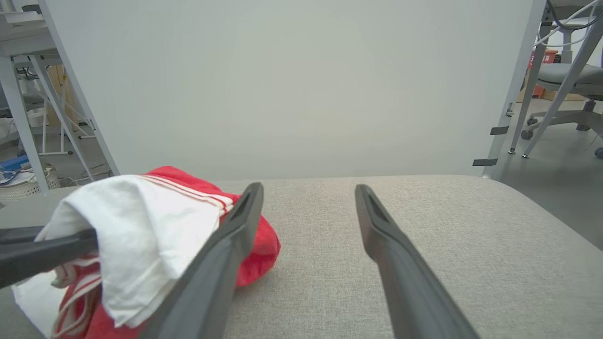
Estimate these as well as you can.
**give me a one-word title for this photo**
laundry

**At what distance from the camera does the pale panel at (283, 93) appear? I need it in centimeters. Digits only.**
60.3

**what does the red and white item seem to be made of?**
soft fabric

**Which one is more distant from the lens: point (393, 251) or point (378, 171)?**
point (378, 171)

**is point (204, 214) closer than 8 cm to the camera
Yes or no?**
No

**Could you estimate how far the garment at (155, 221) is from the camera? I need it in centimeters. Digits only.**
15.3

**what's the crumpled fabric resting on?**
it's resting on the light beige tabletop in front of the gripper.

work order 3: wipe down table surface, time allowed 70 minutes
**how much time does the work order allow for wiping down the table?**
the work order allows 70 minutes.

